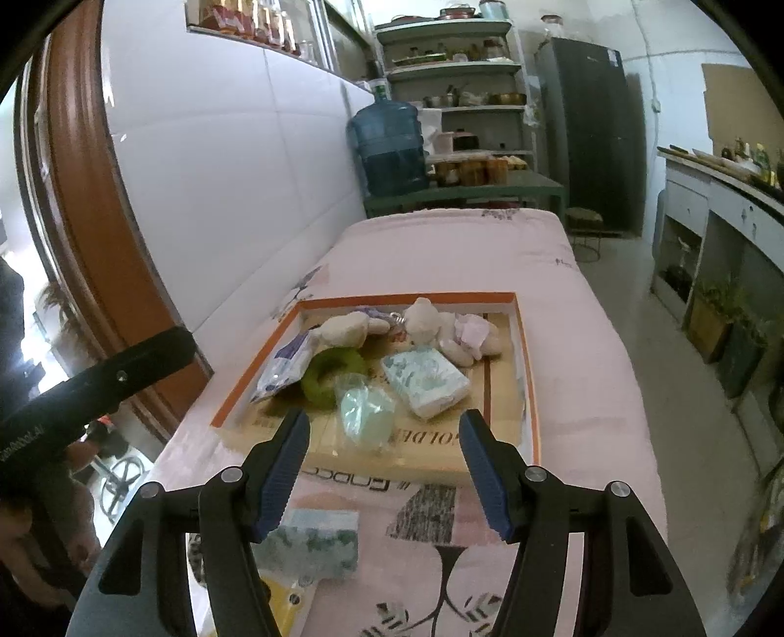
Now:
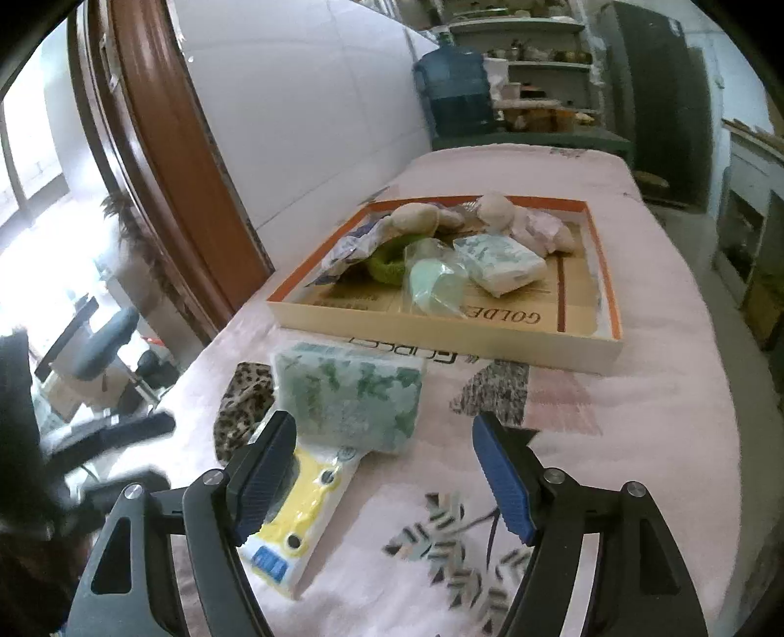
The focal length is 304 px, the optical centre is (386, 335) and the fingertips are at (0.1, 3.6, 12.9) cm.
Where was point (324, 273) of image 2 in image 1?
[260, 396]
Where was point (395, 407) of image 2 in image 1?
[339, 556]
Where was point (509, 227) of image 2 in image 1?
[436, 339]
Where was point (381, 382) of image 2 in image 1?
[325, 542]
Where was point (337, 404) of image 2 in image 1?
[292, 555]
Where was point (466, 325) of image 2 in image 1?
[395, 465]
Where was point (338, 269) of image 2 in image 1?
[273, 392]
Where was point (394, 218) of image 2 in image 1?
[323, 334]
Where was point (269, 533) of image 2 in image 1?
out of view
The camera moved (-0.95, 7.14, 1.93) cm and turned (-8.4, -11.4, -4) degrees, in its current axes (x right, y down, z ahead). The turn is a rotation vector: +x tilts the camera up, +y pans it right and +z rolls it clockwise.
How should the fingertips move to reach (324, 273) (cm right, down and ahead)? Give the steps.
In image 1: (260, 396)
Lens distortion: too large to triangulate
Depth ≈ 28.7 cm
Right of the camera ≈ -6.1 cm
Down from the camera ≈ -6.1 cm
From the fingertips = (right, down, depth) - fingertips = (-6.1, -6.1, 28.7) - (0.1, 3.6, 12.9) = (-6.2, -9.7, 15.8) cm
Between the fingers? no
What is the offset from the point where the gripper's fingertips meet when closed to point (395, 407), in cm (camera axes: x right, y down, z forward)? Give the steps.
In image 1: (339, 556)
Lens distortion: too large to triangulate
Depth ≈ 14.1 cm
Right of the camera = (x - centre x) × depth / focal length = (395 - 386) × 14.1 / 304 = 0.4 cm
Down from the camera = (y - centre y) × depth / focal length = (407 - 335) × 14.1 / 304 = 3.3 cm
From the fingertips = (right, down, depth) - fingertips = (0.4, 3.3, 14.1) - (0.1, 3.6, 12.9) = (0.3, -0.3, 1.2) cm
Between the fingers? maybe
